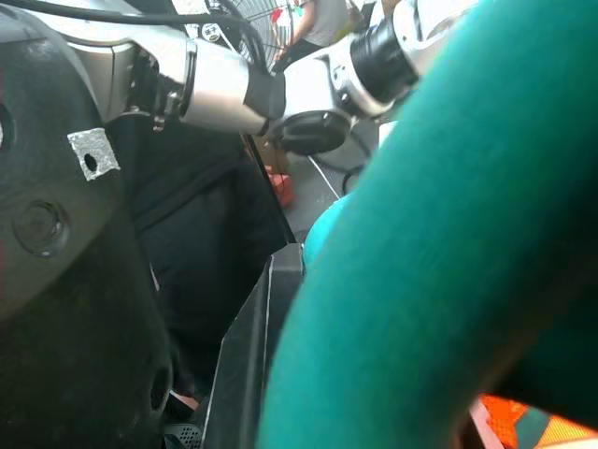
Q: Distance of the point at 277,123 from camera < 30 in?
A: yep
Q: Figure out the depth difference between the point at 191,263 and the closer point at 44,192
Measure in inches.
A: 16.5 in
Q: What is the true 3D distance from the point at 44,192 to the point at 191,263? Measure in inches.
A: 16.8 in
